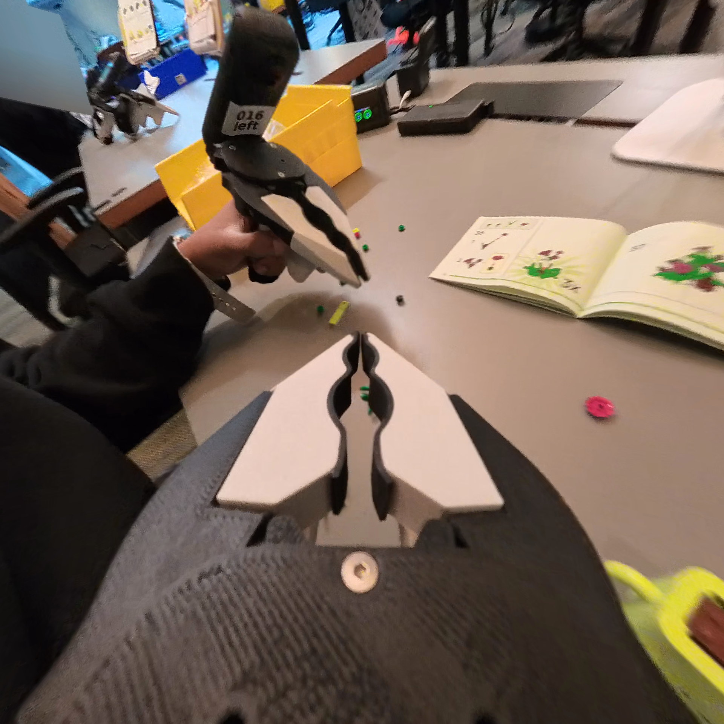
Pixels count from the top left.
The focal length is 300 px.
Depth-wise, of pixel (78,171) and pixel (270,150), the nearer is pixel (270,150).
The range from the camera to pixel (601,163) is 33.3 centimeters.
From the viewpoint of this photo, pixel (319,439) is 7.9 centimeters away.
The range from the camera to pixel (606,483) is 17.7 centimeters.
As far as I can tell, pixel (580,507) is 17.4 centimeters from the camera.
From the lens, pixel (498,103) is about 48.8 centimeters away.
In the real scene, pixel (319,439) and pixel (580,507) are separated by 17.8 centimeters, point to point.
